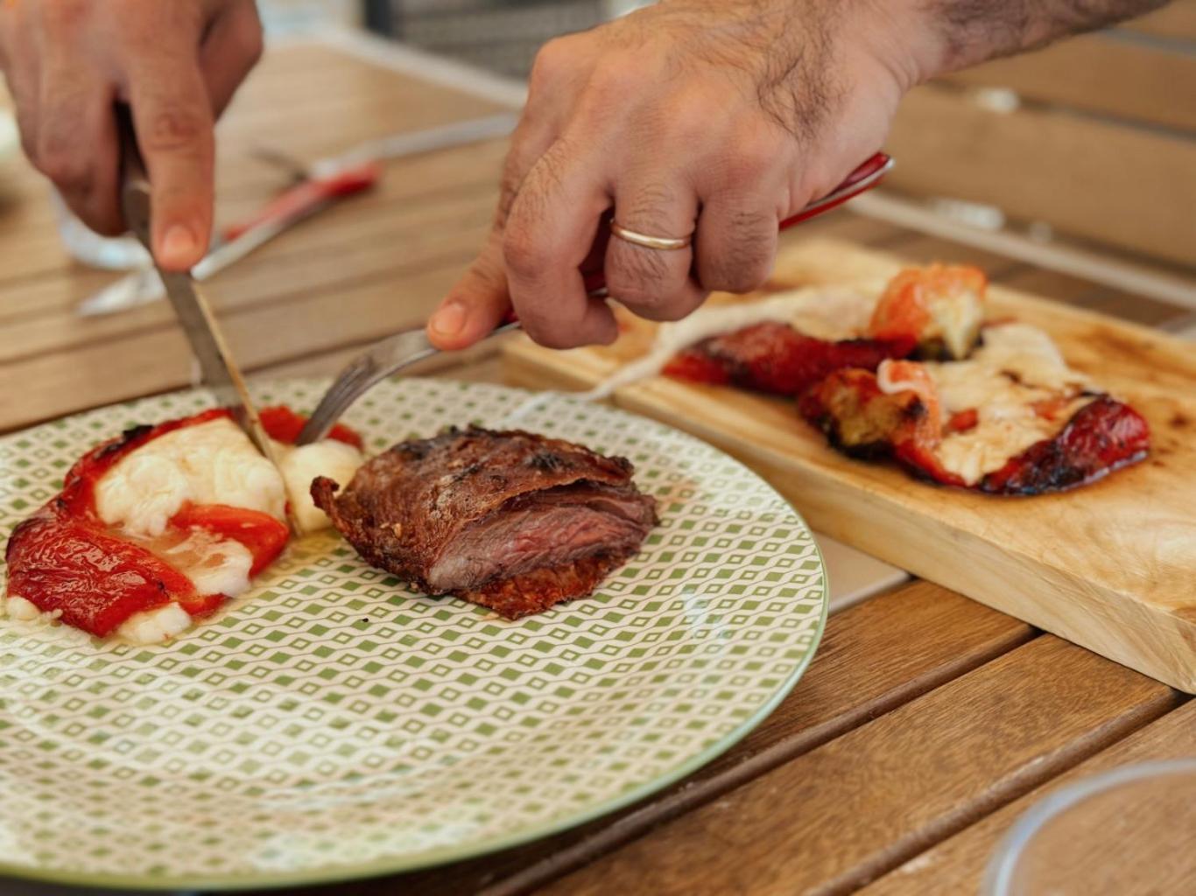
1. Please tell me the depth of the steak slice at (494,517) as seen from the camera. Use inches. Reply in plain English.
The distance from the camera to the steak slice at (494,517) is 20.4 in.
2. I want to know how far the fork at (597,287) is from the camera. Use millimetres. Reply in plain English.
The distance from the camera to the fork at (597,287) is 569 mm.
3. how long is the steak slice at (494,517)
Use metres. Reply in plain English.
Measured along its longest side, the steak slice at (494,517) is about 0.087 m.
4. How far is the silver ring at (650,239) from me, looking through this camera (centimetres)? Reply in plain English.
The camera sees the silver ring at (650,239) at a depth of 53.9 cm.
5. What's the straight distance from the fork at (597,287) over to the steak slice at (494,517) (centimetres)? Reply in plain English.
Going straight from the fork at (597,287) to the steak slice at (494,517) covers 8.4 cm.
